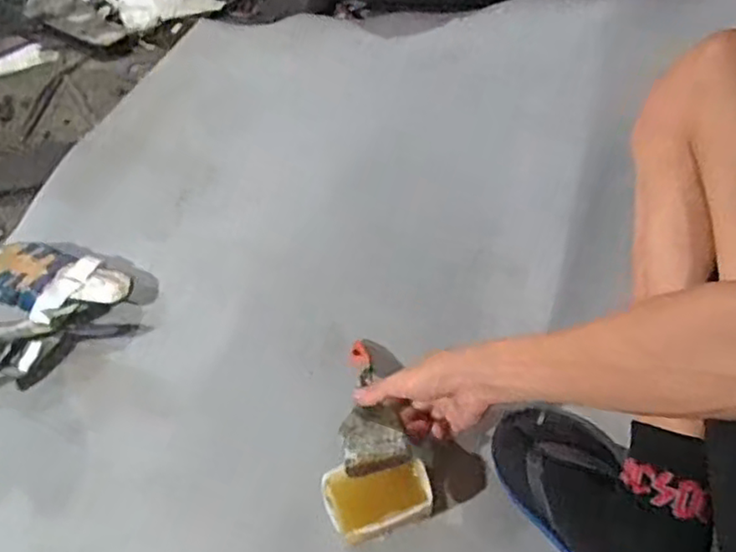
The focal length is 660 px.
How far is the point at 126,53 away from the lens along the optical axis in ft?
3.736

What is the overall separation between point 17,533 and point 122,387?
180mm

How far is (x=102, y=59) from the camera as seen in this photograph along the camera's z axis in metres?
1.121

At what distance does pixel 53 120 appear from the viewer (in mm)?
1036

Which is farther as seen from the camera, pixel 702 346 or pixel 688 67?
pixel 688 67

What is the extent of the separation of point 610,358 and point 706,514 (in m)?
0.143

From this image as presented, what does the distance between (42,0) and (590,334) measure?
1147 mm

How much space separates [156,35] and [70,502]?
2.651 feet

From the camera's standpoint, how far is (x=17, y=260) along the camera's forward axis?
0.859 meters

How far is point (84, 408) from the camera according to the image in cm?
74.7

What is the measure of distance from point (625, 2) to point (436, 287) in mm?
451

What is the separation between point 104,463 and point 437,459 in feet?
1.198

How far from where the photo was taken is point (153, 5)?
1.222 m

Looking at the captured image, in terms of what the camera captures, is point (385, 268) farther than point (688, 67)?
Yes

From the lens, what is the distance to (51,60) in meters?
1.117

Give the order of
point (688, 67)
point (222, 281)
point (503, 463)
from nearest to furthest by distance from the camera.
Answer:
1. point (688, 67)
2. point (503, 463)
3. point (222, 281)

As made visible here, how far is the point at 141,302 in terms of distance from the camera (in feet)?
2.709

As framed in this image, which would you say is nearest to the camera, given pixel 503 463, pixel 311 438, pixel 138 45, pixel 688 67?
pixel 688 67

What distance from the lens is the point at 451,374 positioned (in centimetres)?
59.1

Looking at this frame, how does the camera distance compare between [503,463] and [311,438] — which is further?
[311,438]

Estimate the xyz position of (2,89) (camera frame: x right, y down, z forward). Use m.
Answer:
(-0.609, -0.312, 1.104)

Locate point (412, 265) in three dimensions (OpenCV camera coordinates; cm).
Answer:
(5.7, -1.3, 83.8)

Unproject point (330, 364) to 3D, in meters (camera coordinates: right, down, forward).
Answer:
(-0.043, 0.102, 0.762)
